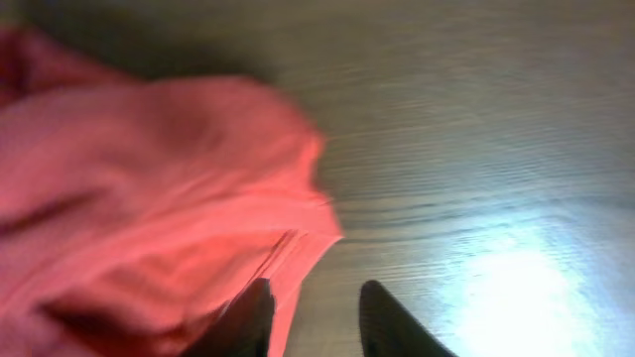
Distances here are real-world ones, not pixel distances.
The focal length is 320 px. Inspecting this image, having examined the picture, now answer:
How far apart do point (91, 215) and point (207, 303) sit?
0.078 metres

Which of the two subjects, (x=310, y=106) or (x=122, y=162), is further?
(x=310, y=106)

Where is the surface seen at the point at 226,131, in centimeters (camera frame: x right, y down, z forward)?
(-4.1, -2.1, 14.8)

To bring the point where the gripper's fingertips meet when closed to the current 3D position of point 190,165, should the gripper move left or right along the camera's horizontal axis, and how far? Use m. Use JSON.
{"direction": "left", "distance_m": 0.057}

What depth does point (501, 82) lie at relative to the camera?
177 mm

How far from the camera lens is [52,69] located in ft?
0.596

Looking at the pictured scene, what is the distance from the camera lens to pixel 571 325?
0.664 feet

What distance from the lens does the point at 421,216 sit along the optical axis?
0.197m

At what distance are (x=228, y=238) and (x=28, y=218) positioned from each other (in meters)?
0.093

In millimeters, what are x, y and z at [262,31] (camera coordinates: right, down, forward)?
(-29, -82, 181)

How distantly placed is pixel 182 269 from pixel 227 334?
0.130 meters

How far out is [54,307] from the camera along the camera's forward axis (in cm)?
17.2

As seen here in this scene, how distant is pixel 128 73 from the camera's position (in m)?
0.191

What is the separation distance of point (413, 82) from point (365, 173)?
58 mm

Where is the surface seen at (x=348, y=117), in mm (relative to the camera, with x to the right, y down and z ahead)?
(20, -35, 188)

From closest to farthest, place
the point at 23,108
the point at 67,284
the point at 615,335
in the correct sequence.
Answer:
1. the point at 23,108
2. the point at 67,284
3. the point at 615,335

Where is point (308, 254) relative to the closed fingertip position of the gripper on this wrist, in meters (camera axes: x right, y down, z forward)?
(-0.003, 0.008, 0.086)

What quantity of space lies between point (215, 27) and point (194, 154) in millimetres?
82

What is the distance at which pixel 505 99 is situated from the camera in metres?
0.179

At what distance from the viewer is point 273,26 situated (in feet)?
0.590

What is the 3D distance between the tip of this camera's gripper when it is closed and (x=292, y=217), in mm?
71

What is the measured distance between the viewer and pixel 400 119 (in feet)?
0.609

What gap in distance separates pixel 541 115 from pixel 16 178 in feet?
0.875

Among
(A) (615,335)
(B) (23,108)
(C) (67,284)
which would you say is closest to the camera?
(B) (23,108)

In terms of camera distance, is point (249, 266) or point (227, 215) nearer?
point (227, 215)

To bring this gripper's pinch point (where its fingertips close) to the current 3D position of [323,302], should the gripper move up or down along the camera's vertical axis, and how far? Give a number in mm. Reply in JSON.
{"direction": "down", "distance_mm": 49}

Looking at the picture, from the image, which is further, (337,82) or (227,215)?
(337,82)
